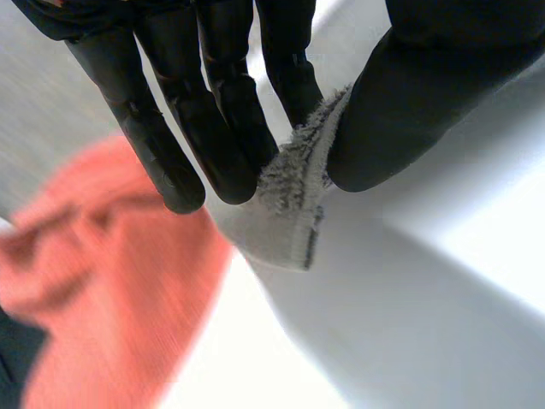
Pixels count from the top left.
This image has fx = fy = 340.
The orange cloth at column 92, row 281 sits 0.252 meters from the camera.
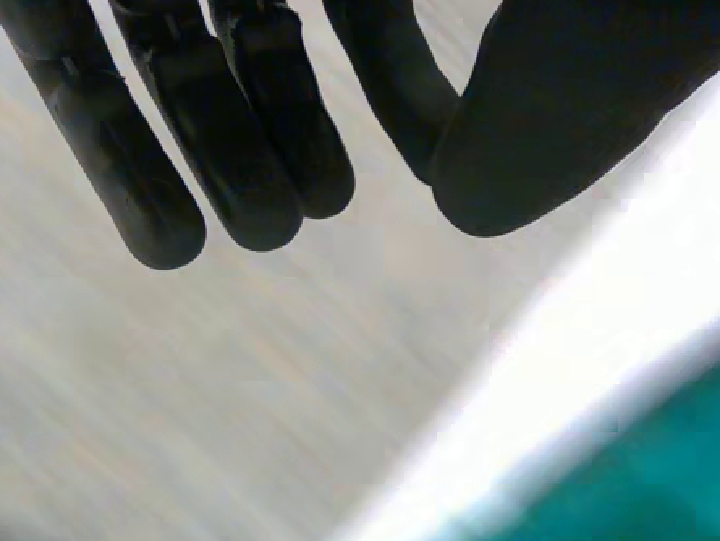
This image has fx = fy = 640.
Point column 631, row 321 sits 0.476 meters from the camera.
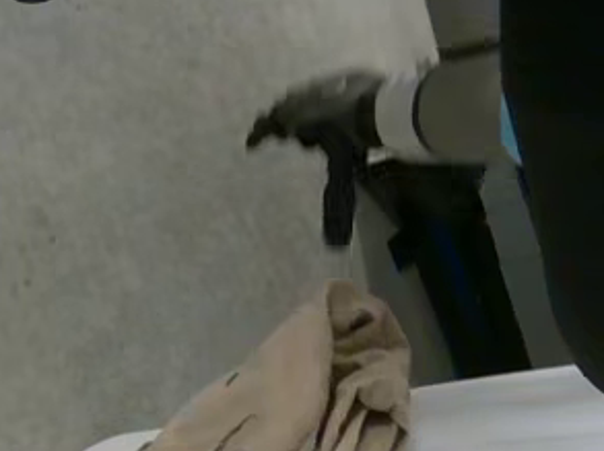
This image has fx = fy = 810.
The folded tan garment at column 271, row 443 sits 0.571 meters from the camera.
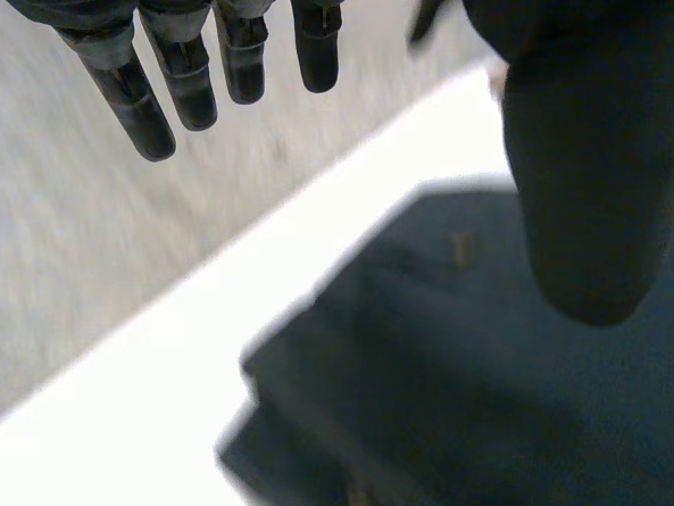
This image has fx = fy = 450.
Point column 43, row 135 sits 0.512 meters from the camera.
